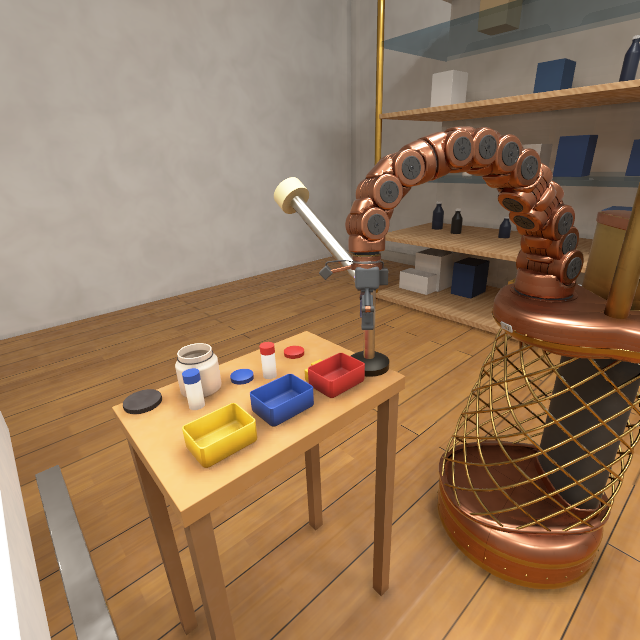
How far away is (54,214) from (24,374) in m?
1.461

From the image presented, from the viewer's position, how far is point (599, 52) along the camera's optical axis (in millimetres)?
2864

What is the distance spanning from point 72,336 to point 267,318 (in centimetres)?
170.8

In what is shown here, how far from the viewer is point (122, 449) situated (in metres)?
2.014

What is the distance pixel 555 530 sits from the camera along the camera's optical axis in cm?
126.5

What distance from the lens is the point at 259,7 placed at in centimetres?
405.6

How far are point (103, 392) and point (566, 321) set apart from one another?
2.616 m

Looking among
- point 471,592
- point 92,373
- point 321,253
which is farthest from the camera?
point 321,253

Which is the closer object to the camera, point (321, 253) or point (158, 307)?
point (158, 307)

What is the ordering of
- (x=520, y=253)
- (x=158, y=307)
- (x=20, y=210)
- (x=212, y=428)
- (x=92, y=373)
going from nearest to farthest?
(x=212, y=428) < (x=520, y=253) < (x=92, y=373) < (x=20, y=210) < (x=158, y=307)

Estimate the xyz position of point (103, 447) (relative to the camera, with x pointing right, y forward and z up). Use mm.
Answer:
(-1148, 2034, -676)

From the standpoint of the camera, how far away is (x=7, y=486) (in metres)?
0.551

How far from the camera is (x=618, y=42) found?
2772 mm

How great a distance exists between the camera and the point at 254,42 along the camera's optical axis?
4121 mm

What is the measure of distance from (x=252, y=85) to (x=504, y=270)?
11.023 feet

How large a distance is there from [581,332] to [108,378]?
2.775 metres

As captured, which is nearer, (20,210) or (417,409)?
(417,409)

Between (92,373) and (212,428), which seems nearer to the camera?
(212,428)

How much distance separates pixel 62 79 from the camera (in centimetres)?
316.3

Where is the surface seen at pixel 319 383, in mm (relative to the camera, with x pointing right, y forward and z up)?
(-1, 918, -152)

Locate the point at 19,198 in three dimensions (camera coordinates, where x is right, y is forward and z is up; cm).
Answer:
(-249.8, 318.8, 101.0)

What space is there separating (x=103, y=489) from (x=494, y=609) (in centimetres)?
166.0

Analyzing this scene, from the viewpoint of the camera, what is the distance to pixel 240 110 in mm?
4221
